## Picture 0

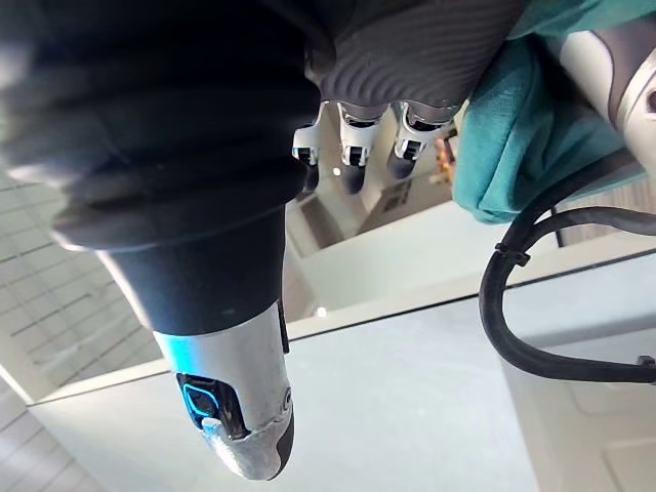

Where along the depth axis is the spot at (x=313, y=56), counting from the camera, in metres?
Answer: 0.064 m.
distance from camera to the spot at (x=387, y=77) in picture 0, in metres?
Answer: 0.088 m.
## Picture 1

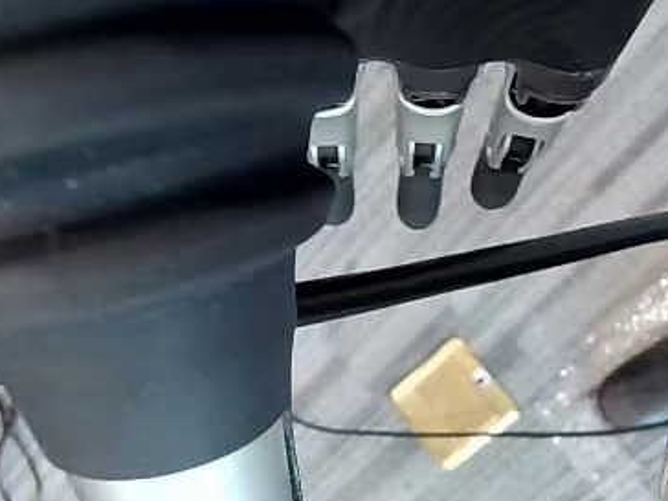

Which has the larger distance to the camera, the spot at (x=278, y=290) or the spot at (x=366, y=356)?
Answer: The spot at (x=366, y=356).
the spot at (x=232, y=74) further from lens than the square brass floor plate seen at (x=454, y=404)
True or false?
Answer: False.
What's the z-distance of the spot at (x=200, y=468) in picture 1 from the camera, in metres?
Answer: 0.062 m.
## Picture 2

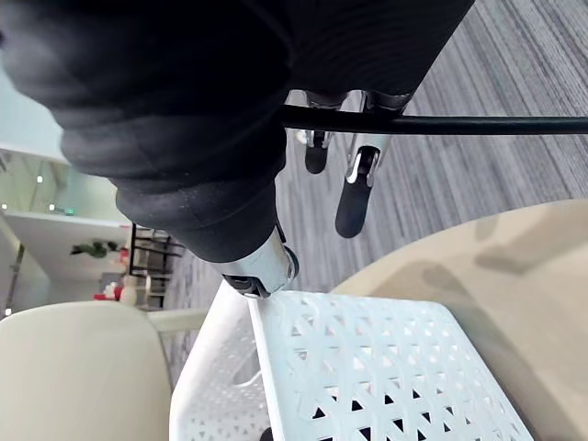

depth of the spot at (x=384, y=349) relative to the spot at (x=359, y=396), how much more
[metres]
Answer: 0.022 m.
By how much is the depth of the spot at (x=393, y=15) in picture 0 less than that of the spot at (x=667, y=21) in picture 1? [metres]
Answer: 0.523 m.
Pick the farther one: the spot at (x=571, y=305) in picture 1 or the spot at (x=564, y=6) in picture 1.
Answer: The spot at (x=571, y=305) in picture 1.
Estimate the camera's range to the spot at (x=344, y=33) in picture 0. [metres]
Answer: 0.067 m.
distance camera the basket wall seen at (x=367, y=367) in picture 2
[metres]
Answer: 0.116 m.
